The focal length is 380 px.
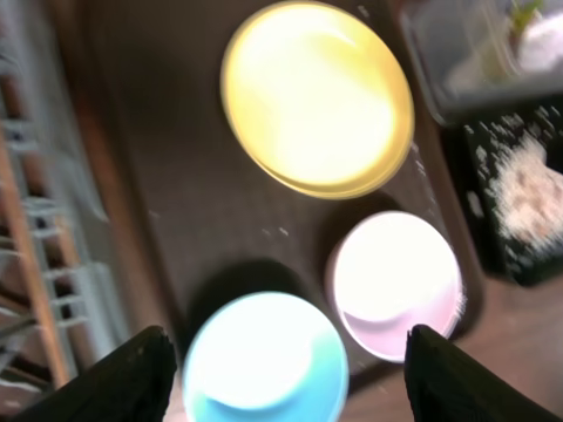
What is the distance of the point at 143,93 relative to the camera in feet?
1.040

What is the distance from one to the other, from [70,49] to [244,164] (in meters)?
0.166

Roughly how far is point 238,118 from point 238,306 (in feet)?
0.534

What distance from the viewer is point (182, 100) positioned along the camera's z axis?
0.326m

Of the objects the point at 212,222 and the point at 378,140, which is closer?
the point at 212,222

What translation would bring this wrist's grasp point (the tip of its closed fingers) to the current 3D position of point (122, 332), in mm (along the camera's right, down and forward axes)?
(-100, 43, 145)

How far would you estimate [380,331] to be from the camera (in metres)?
0.344

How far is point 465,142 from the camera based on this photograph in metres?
0.407

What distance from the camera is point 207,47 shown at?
0.340m

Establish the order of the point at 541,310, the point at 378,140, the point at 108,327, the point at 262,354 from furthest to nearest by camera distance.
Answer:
the point at 541,310
the point at 378,140
the point at 262,354
the point at 108,327

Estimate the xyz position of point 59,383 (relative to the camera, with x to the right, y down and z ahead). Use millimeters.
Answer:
(-153, 119, 260)

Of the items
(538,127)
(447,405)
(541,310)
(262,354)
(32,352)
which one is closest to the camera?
(447,405)

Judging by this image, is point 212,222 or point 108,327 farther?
point 212,222

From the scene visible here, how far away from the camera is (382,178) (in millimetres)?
362

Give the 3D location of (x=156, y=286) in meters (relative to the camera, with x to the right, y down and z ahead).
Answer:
(-0.098, 0.059, 0.300)

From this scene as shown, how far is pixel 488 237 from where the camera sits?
38.2cm

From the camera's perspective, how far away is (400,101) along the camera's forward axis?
38.3 centimetres

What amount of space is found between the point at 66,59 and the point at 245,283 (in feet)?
0.759

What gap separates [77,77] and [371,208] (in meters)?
0.277

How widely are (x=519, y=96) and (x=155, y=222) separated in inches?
15.93

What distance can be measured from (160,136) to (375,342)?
257 millimetres

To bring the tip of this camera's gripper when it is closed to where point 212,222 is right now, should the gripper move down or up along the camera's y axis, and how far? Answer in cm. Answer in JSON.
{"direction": "up", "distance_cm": 2.5}

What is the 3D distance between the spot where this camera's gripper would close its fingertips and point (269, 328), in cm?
22.6

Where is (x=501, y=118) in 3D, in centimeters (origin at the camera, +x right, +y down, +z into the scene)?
(25.1, -10.5, 43.2)

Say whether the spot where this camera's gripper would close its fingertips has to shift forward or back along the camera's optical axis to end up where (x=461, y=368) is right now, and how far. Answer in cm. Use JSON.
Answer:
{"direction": "back", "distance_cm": 2.6}

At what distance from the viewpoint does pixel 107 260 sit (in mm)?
257

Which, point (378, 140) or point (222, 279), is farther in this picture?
point (378, 140)
